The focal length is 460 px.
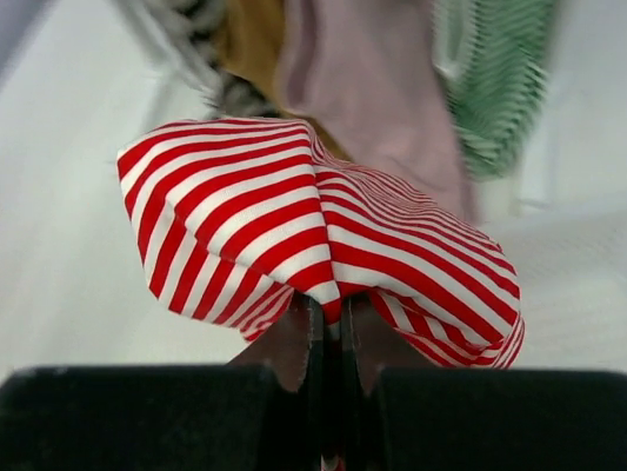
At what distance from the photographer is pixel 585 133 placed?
1.679ft

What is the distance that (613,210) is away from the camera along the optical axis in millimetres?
365

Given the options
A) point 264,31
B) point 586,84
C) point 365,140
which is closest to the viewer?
point 264,31

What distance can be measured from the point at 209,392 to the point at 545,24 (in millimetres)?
510

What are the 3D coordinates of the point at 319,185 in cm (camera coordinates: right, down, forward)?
(0.2, -1.4, 13.2)

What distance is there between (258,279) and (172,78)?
24.55 inches

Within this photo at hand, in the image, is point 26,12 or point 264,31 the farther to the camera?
point 26,12

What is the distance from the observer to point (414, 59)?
1.381ft

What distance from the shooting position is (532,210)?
1.537 feet

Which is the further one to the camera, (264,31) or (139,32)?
(139,32)

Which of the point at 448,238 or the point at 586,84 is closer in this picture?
the point at 448,238

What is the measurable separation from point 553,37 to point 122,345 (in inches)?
22.20

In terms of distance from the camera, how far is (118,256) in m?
0.576

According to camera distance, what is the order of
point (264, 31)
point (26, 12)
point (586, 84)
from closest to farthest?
point (264, 31) < point (586, 84) < point (26, 12)

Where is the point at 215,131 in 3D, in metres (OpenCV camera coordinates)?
(-0.030, -0.033, 0.145)

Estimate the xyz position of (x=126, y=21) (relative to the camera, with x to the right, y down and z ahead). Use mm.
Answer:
(-239, -273, 593)

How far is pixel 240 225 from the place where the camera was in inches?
4.82

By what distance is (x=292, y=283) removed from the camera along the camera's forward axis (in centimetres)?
11.5

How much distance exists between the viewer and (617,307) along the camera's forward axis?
42.7 cm

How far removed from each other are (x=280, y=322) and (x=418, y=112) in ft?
1.272

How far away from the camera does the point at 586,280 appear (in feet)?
1.440

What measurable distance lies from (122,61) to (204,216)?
0.705 meters

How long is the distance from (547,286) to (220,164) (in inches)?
16.10
